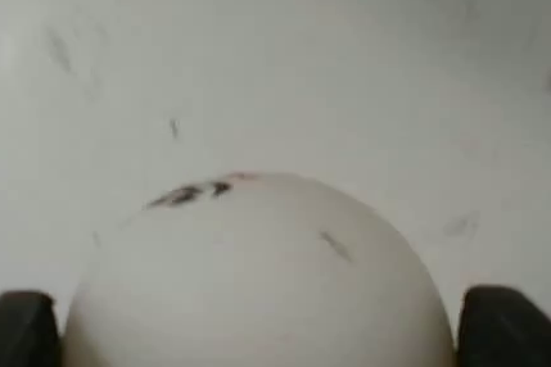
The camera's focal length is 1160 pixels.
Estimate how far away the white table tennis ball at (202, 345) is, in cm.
11.1
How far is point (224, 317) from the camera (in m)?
0.105
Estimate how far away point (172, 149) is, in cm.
18.5
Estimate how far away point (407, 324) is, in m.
0.109
